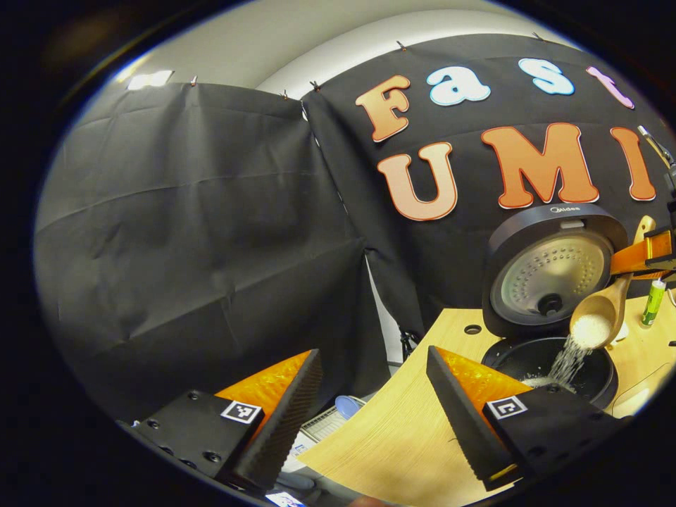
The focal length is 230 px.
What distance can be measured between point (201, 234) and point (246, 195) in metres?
0.22

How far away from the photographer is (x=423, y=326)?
3.703 feet

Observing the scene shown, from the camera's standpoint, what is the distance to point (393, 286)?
1108 mm

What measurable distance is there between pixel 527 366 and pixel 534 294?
0.551ft

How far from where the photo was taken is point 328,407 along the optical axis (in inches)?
40.57

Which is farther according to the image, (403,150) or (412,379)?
(403,150)

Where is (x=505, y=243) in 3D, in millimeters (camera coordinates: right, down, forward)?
(187, -13, 201)

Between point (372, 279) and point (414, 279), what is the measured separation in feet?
0.74

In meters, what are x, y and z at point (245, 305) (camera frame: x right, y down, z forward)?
(-0.276, 0.172, 0.606)

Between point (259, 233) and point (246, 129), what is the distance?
19.19 inches

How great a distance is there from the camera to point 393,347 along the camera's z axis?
4.182 feet

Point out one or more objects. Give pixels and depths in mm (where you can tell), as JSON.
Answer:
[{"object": "inner pot", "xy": [535, 362], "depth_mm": 235}, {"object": "bottle", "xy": [653, 302]}, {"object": "wooden spoon", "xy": [603, 313]}, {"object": "table", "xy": [401, 429]}, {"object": "rice cooker", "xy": [548, 338], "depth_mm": 227}]

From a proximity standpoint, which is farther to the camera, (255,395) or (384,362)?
(384,362)

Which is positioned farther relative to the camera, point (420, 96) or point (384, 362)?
point (384, 362)

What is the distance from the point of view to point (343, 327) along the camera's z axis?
0.98 m

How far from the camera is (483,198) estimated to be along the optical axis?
24.68 inches

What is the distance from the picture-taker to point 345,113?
0.92 metres

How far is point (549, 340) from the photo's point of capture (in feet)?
0.74
